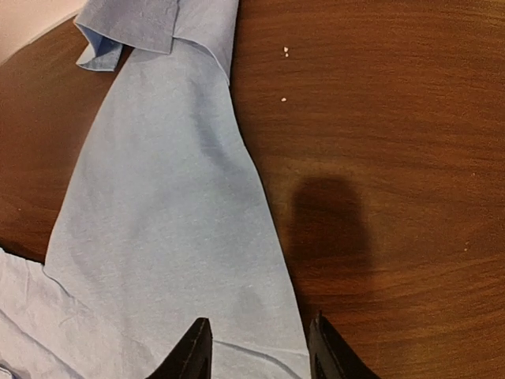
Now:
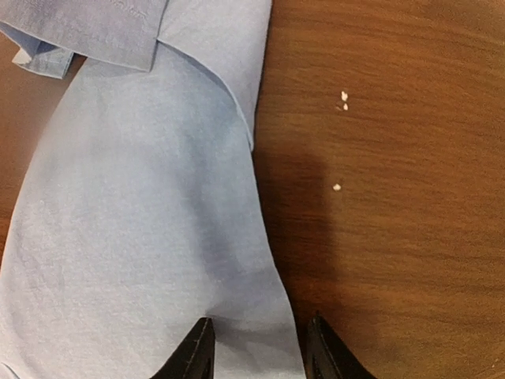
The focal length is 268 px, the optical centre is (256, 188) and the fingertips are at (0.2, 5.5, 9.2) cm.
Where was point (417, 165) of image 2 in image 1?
[342, 80]
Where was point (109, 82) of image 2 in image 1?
[146, 63]
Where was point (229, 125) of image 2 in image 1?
[216, 75]
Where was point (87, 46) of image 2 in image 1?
[133, 42]
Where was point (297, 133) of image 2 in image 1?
[257, 74]
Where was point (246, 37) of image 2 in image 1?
[221, 26]
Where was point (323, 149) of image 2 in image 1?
[274, 80]
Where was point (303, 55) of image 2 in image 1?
[260, 32]
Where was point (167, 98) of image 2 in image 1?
[180, 66]
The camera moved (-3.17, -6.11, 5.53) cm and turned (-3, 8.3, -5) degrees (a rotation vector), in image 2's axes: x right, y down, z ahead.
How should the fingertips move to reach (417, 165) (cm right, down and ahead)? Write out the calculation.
In image 1: (342, 80)
Lens distortion: too large to triangulate
Estimated depth ≈ 9.8 cm
Right of the camera ≈ 6.8 cm
Down from the camera ≈ -0.9 cm
From the fingertips = (right, down, depth) - fingertips = (6.8, -0.9, 9.8) - (0.2, 5.5, 9.2) = (6.6, -6.4, 0.6) cm
Is that point where the fingertips would close? no
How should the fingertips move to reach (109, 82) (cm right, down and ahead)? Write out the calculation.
In image 1: (146, 63)
Lens distortion: too large to triangulate
Estimated depth ≈ 9.8 cm
Right of the camera ≈ -6.4 cm
Down from the camera ≈ -4.6 cm
From the fingertips = (right, down, depth) - fingertips = (-6.4, -4.6, 9.8) - (0.2, 5.5, 9.2) = (-6.6, -10.1, 0.6) cm
Is that point where the fingertips would close? no
